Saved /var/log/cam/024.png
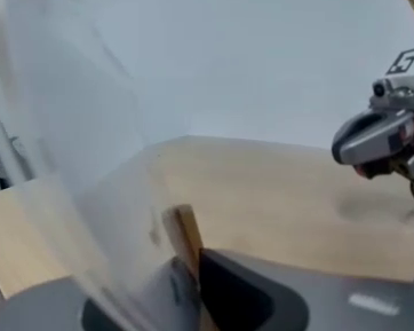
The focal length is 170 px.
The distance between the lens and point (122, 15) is 0.920m.
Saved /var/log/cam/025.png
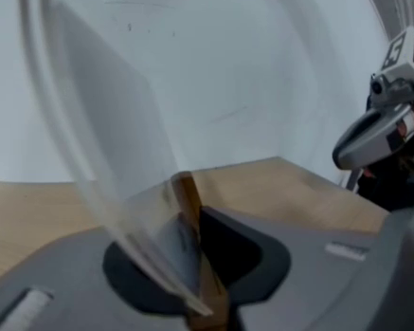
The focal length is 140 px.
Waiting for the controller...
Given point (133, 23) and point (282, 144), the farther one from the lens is point (282, 144).
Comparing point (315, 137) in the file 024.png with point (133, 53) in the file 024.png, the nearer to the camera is point (315, 137) in the file 024.png.
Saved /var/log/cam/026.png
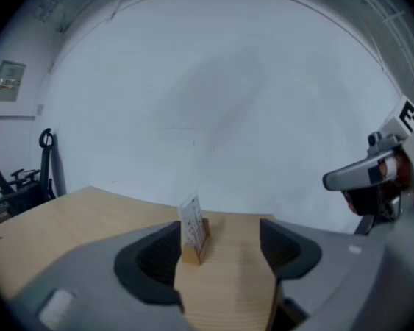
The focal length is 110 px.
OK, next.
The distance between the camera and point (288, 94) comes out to 0.309m.
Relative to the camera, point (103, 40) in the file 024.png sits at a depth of 1.011m.
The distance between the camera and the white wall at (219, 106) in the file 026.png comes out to 0.355m.
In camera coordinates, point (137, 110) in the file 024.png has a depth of 1.088m.
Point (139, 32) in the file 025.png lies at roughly 0.140m from the camera.
